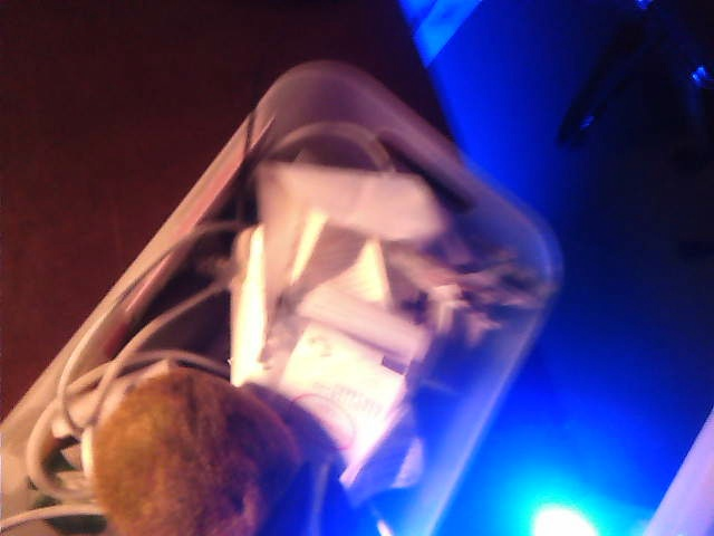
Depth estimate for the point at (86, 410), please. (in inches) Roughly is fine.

The depth is 7 in.

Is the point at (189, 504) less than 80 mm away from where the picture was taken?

No

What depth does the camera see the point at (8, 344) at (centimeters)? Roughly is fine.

It's about 23 cm away.

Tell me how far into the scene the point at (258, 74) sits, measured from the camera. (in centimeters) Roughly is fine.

About 28 cm from the camera.

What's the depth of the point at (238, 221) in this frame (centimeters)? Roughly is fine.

It's about 21 cm away.

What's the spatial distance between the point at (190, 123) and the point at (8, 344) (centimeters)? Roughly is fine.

Roughly 14 cm.

